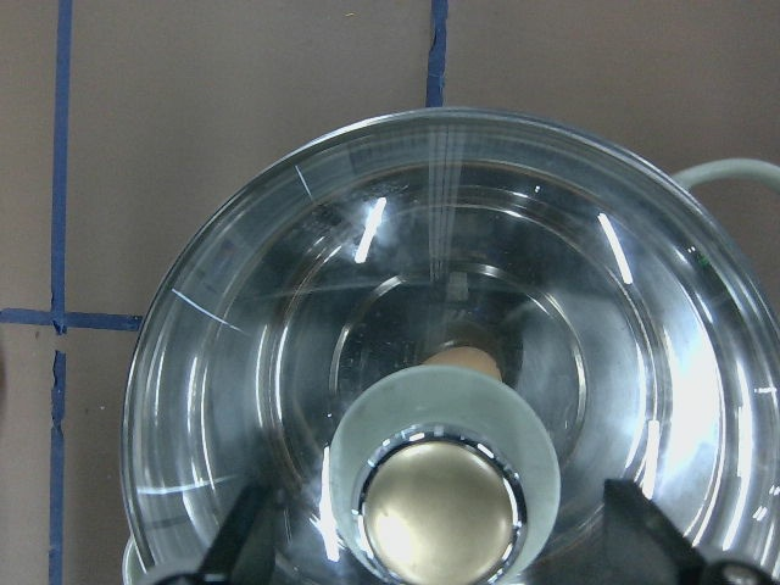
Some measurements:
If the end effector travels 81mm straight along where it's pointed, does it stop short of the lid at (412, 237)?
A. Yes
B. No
A.
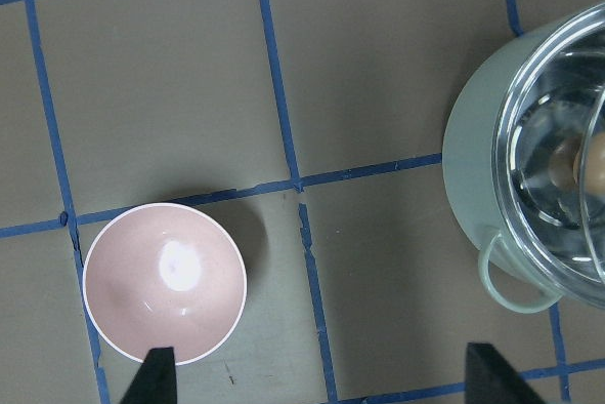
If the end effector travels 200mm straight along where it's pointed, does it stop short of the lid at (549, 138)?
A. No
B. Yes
B.
